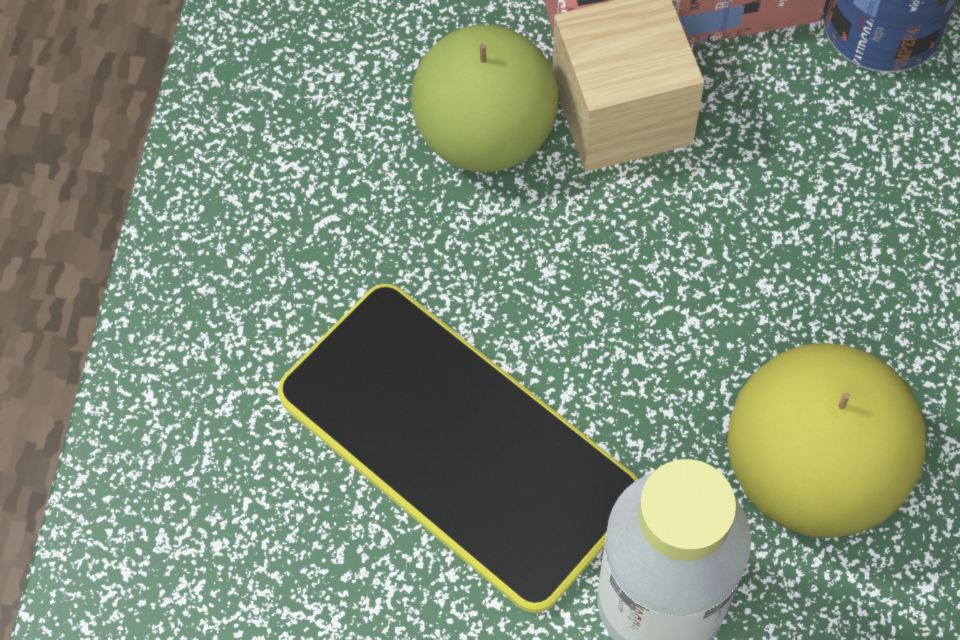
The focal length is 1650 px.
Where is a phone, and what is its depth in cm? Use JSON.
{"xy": [458, 445], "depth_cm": 64.6}
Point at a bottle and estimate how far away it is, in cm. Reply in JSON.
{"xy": [673, 555], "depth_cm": 52.7}
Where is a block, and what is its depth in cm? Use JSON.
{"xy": [626, 80], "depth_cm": 66.8}
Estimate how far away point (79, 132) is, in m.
1.600
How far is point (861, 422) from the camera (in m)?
0.585
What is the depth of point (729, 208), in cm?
69.8
